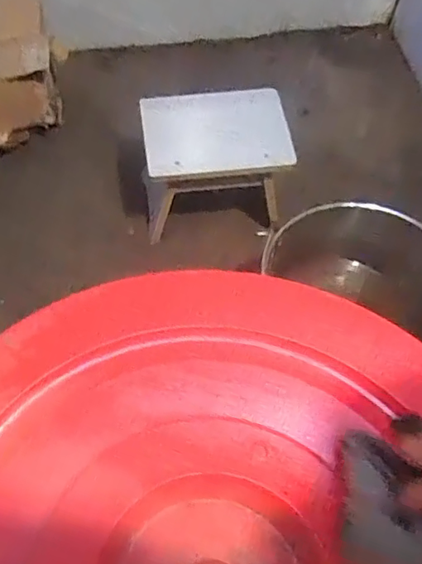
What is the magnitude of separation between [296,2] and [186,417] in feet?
5.149

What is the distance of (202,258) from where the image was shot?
1433 mm

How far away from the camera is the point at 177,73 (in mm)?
1646

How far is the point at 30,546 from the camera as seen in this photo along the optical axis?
0.443 metres

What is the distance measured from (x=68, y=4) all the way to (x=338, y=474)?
147.4cm

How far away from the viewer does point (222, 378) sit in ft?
1.799

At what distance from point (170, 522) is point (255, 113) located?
37.04 inches

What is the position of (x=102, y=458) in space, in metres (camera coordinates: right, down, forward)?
(-0.103, 0.168, 0.493)

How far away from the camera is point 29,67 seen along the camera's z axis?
1284mm

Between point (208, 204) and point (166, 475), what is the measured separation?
3.075 feet

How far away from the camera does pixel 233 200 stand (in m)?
1.354

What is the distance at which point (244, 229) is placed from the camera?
1.396m

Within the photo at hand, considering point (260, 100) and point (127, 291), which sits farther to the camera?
point (260, 100)

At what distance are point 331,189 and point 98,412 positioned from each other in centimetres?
103.2

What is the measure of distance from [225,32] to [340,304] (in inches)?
54.11

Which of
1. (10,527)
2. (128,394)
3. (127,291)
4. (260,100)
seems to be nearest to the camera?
(10,527)

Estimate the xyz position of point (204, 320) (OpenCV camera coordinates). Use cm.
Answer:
(-0.7, 4.3, 57.8)

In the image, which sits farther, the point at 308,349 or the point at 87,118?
the point at 87,118

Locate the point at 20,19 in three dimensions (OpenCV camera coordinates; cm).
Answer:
(-49.0, -65.9, 146.2)

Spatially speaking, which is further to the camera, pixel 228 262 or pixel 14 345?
pixel 228 262

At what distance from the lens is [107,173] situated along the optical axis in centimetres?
146.8

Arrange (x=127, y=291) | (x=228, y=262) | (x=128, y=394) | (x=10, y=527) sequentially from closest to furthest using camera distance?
(x=10, y=527) < (x=128, y=394) < (x=127, y=291) < (x=228, y=262)

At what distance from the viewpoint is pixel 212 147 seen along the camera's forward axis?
46.03 inches
